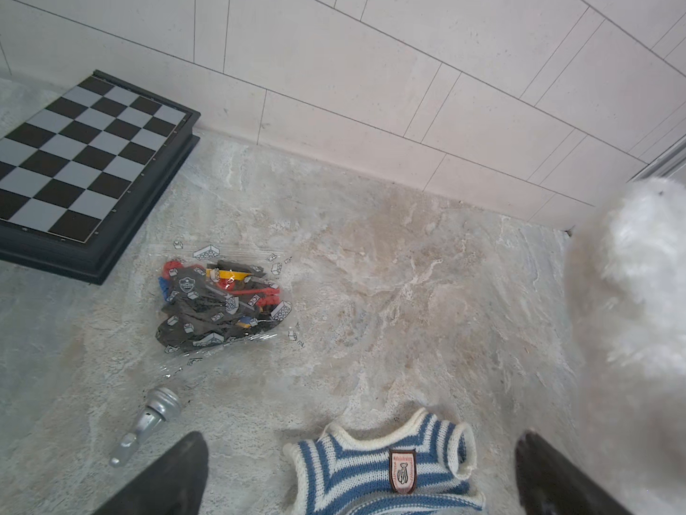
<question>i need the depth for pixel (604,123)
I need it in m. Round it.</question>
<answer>0.57m</answer>
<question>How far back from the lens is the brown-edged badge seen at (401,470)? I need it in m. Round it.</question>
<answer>0.30m</answer>
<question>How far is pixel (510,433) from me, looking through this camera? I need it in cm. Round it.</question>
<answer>37cm</answer>
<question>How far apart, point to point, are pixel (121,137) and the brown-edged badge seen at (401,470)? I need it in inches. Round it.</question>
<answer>18in</answer>
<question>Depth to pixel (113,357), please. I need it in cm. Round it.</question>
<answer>28cm</answer>
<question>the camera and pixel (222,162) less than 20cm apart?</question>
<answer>no</answer>
